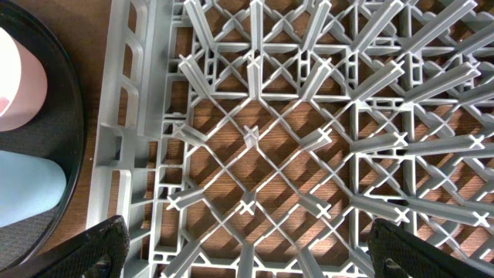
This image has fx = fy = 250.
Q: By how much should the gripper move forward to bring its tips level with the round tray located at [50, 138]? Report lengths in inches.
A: Looks like 7 inches.
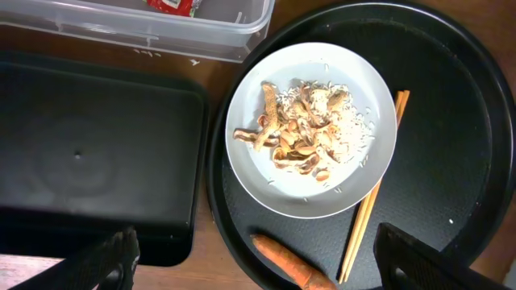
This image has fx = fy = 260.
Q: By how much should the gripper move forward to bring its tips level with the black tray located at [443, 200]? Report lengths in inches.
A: Looks like 8 inches.
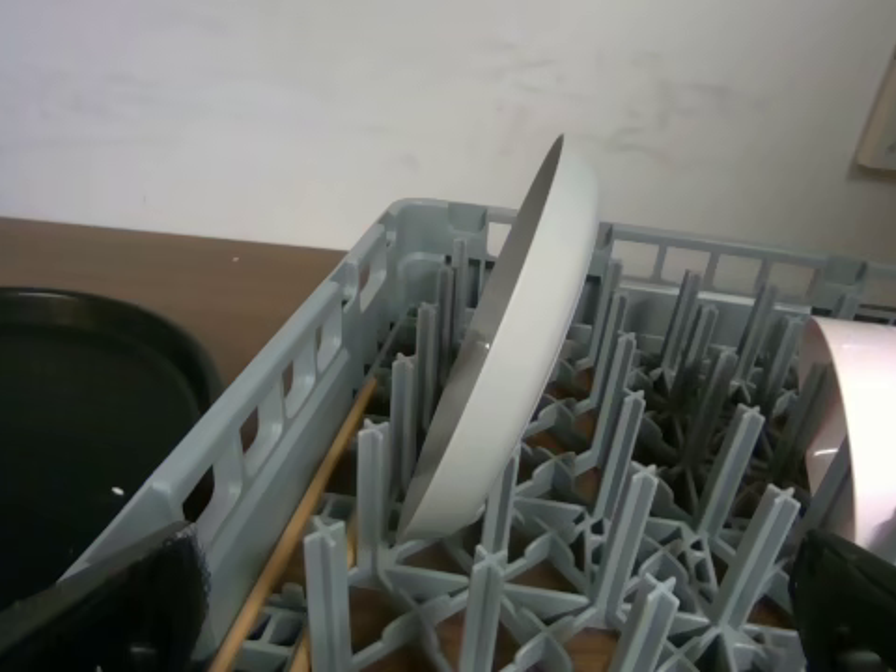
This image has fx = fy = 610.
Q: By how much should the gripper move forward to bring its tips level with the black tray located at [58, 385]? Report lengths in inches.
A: Looks like 10 inches.
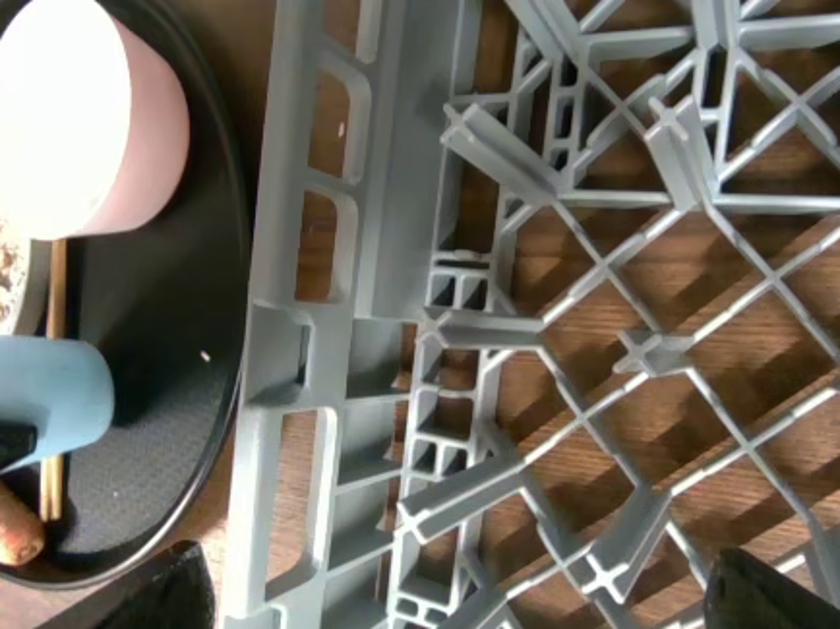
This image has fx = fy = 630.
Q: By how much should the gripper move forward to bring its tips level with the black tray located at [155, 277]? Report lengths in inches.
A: Looks like 10 inches.
